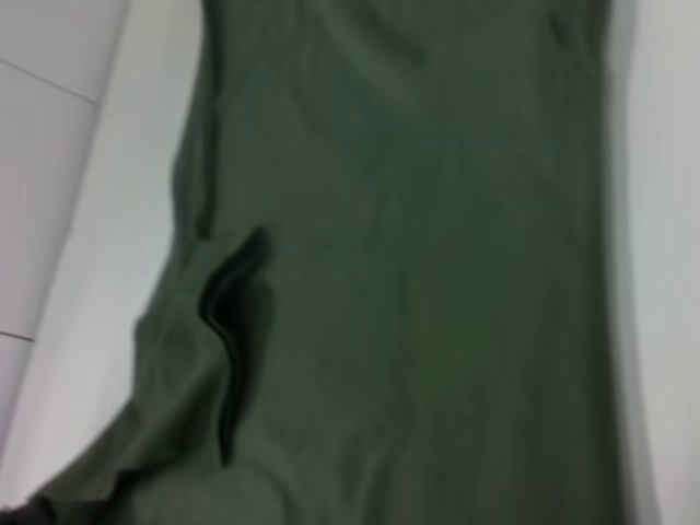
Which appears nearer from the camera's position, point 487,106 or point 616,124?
point 616,124

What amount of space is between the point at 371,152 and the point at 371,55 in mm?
76

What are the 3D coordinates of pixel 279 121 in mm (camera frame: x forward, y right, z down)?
(503, -58, -109)

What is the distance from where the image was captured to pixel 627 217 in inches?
9.84

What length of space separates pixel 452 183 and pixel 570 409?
12.4cm

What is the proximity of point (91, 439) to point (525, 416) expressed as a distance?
0.47m

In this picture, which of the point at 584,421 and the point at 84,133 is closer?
the point at 584,421

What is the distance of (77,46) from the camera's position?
108.3cm

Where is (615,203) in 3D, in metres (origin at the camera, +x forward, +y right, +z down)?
(0.255, 0.099, -0.024)

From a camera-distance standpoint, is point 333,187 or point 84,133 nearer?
point 333,187

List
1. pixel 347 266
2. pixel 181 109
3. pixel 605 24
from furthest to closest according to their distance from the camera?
1. pixel 181 109
2. pixel 347 266
3. pixel 605 24

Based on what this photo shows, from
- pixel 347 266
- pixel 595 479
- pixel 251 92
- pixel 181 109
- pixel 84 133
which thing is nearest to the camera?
pixel 595 479

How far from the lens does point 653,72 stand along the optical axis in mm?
256

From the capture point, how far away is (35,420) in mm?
775

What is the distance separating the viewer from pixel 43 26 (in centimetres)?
105.0

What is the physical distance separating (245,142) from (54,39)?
0.69m

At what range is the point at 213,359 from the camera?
0.45 m

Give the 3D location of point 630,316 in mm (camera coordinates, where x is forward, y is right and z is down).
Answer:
(245, 101, 19)

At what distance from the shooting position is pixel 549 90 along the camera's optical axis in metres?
0.29

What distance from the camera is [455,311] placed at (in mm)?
301

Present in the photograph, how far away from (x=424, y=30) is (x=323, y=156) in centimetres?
10.1

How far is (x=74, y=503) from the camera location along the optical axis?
0.54 meters

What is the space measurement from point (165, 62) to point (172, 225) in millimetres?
340
